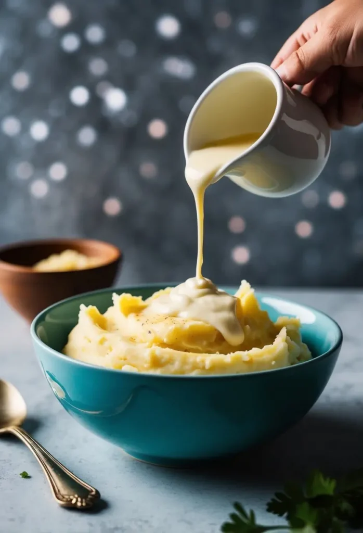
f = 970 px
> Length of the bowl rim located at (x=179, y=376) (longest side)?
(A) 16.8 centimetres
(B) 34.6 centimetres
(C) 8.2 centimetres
(A) 16.8 centimetres
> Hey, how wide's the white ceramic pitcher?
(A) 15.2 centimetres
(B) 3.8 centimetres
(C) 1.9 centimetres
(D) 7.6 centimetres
(D) 7.6 centimetres
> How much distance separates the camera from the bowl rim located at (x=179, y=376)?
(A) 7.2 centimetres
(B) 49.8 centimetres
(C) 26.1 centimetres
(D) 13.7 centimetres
(B) 49.8 centimetres
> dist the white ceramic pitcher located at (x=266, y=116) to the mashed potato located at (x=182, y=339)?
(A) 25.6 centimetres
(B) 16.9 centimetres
(B) 16.9 centimetres
